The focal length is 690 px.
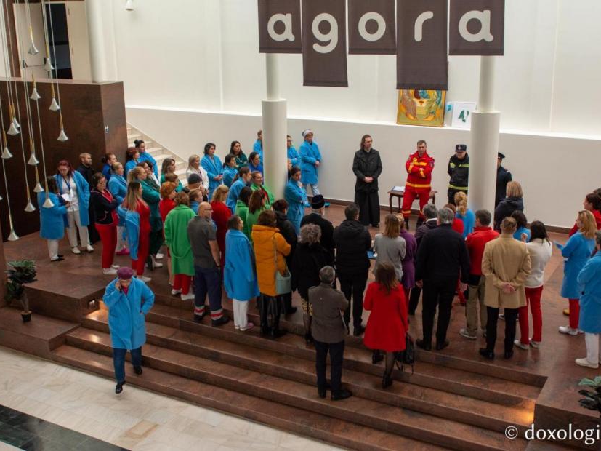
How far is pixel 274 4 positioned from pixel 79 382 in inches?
218

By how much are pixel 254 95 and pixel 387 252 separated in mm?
8475

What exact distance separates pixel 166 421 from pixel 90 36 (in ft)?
28.5

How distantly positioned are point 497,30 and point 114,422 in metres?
6.21

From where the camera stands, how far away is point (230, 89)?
15618 millimetres

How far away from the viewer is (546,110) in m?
12.3

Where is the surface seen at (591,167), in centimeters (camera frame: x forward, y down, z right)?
(1182, -99, 498)

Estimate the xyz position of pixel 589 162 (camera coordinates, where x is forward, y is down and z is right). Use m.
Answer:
(11.82, -1.08, 4.93)

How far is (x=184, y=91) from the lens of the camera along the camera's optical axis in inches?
639

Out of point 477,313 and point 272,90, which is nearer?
point 477,313

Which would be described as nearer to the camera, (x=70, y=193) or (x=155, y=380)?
(x=155, y=380)

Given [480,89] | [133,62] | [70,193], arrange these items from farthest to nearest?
[133,62] → [70,193] → [480,89]

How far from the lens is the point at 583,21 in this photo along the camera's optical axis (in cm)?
1166

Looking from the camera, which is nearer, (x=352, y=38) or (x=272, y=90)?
(x=352, y=38)

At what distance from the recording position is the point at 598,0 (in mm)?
11482

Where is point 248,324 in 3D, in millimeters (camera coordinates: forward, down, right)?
(8851, 1255, -658)

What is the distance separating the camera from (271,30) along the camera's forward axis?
9.43 m

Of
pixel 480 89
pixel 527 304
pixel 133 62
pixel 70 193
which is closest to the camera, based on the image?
pixel 527 304

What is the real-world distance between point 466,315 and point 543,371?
42.9 inches

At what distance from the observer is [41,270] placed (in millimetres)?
10869

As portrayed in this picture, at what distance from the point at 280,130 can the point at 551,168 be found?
16.6 feet

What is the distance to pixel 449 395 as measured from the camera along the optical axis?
7434mm

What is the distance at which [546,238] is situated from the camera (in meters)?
7.66
